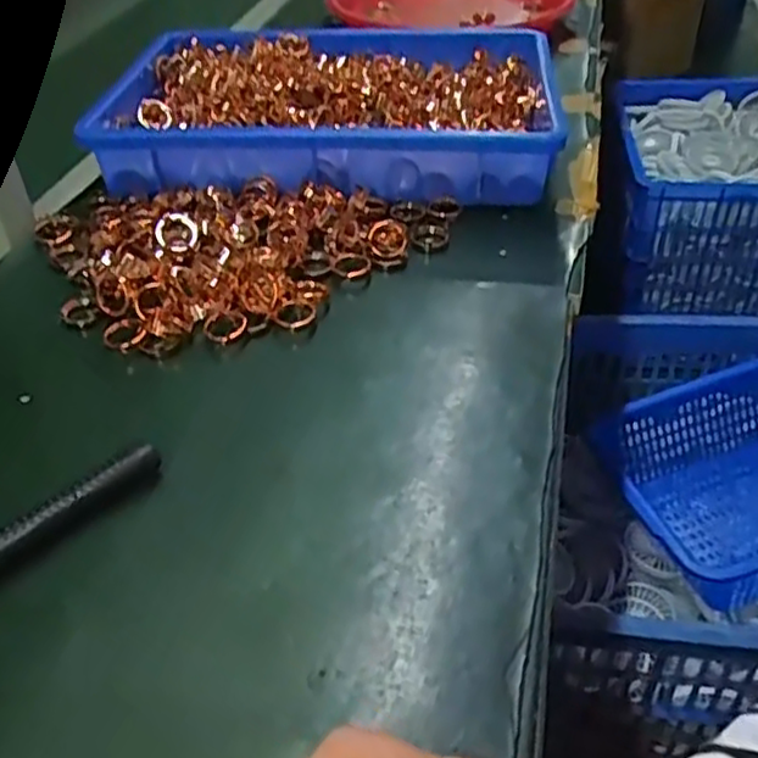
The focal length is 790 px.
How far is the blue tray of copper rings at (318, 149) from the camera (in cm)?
66.9
